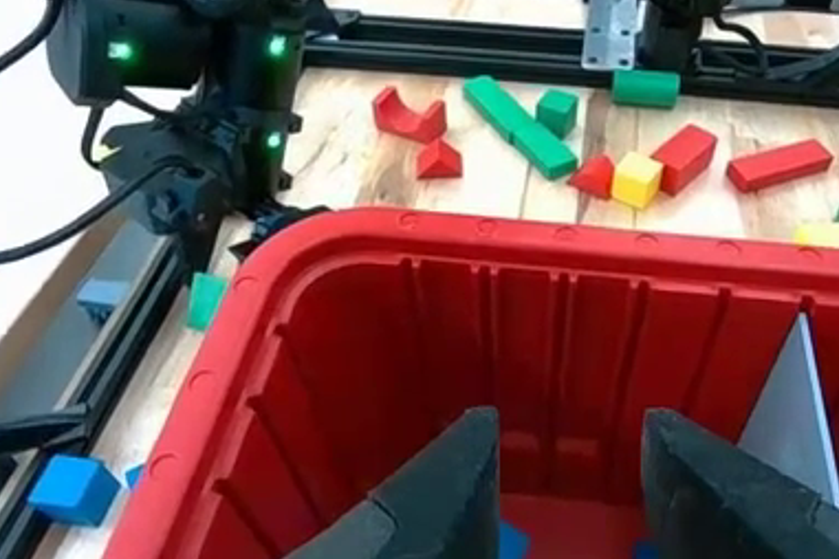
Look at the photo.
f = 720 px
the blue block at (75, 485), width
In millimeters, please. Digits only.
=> 39
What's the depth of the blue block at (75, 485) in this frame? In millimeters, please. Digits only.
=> 401
